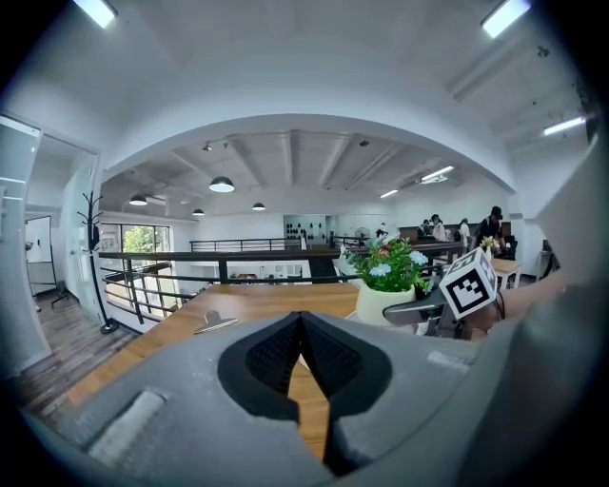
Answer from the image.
> Could you figure out which of the spot at pixel 295,210 and the spot at pixel 196,303 is farther away?
The spot at pixel 295,210, I'd say.
> Find a flower. Give the pixel, then the depth in metres. Answer 'can't see it' if you can't see it.
392,281, 0.25 metres
> Estimate how far from the lens the spot at pixel 257,224 is. (Unit: metres)
Roughly 7.10 metres from the viewpoint.
